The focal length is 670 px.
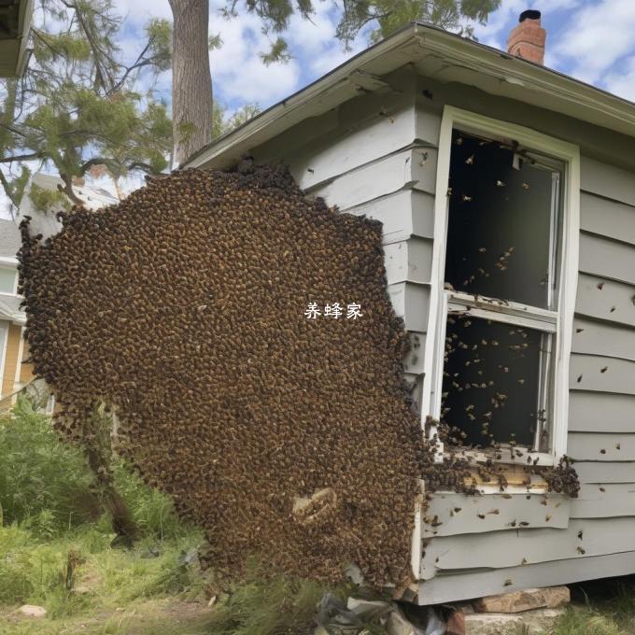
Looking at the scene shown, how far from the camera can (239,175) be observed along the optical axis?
11.5ft

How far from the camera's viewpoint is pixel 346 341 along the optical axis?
3.30 meters

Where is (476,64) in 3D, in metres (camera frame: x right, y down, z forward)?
(0.78, -1.25, 3.32)

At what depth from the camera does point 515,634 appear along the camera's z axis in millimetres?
3391

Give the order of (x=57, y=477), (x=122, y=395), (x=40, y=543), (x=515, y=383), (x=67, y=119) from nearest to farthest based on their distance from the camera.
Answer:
(x=122, y=395) → (x=515, y=383) → (x=40, y=543) → (x=57, y=477) → (x=67, y=119)

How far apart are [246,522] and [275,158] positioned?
2.40m

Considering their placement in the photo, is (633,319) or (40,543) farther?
(40,543)

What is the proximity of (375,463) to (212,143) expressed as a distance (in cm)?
248

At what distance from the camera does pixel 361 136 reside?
12.3 feet

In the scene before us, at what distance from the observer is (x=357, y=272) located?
341 centimetres

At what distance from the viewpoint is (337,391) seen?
10.6 feet

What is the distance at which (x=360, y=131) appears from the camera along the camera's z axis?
3775 millimetres

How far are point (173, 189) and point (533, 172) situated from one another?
2.22 m

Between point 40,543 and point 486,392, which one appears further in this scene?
point 40,543

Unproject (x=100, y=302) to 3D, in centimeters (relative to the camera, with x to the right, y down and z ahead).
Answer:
(-98, -7, 305)

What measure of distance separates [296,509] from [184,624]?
987 millimetres

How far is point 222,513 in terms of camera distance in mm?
3061

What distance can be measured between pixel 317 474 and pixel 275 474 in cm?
20

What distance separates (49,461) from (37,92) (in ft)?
24.2

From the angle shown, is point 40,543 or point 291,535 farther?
point 40,543

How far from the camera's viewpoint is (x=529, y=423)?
13.0ft

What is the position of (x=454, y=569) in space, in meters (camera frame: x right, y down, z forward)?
(0.68, 1.24, 3.33)

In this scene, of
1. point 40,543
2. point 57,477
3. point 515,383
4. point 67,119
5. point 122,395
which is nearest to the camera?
point 122,395
